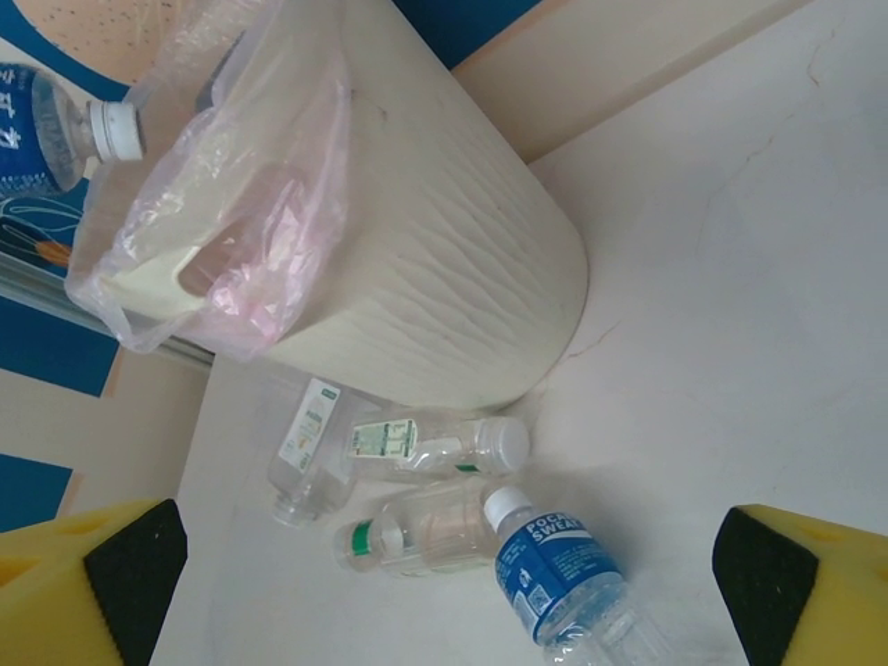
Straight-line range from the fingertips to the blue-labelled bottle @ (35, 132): 29.4 centimeters.
